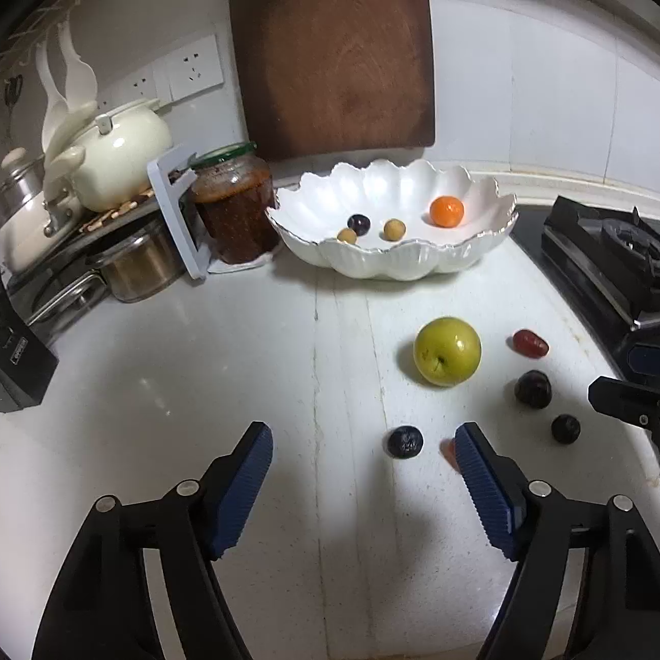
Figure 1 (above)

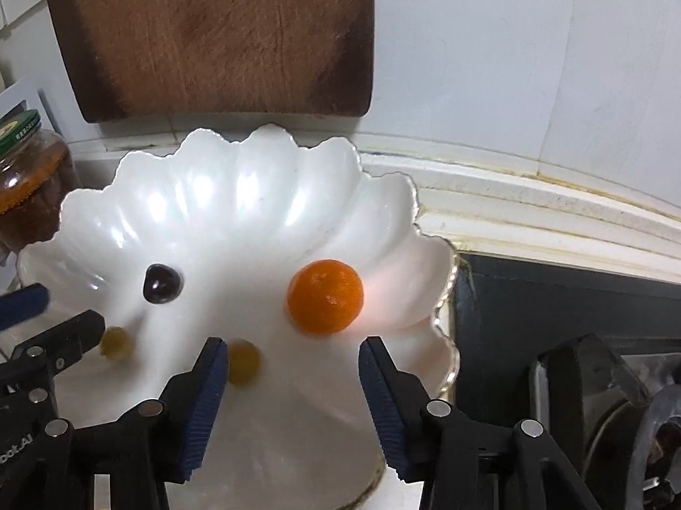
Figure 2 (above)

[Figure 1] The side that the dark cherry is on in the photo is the right.
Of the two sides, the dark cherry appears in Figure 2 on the left.
